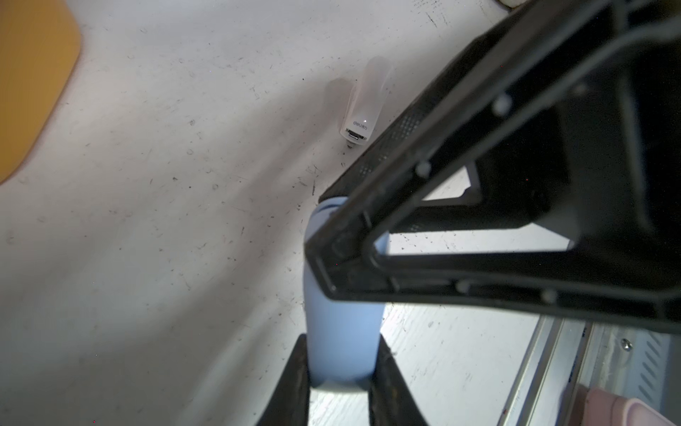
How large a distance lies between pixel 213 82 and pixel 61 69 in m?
0.081

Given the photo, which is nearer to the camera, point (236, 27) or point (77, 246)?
point (77, 246)

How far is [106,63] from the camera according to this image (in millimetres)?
163

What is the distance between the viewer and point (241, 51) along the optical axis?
19.6cm

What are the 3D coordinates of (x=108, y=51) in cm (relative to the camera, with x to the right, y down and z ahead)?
(-16.0, -10.1, 16.6)

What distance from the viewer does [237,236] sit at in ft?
0.513

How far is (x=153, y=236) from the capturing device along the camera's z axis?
0.471ft

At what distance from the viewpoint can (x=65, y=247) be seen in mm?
131

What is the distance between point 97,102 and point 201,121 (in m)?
0.061

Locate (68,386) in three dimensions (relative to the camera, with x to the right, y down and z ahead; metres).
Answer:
(-0.132, 0.082, 0.117)

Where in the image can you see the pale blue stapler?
[342,332]

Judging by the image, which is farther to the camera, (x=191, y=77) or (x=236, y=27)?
(x=236, y=27)

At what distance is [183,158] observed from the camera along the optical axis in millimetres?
161

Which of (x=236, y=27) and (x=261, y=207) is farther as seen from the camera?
(x=236, y=27)

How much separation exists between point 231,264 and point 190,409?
72 mm

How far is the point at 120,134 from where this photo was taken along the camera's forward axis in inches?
6.05

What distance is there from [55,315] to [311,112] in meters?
0.191

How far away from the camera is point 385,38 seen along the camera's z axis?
0.811 feet
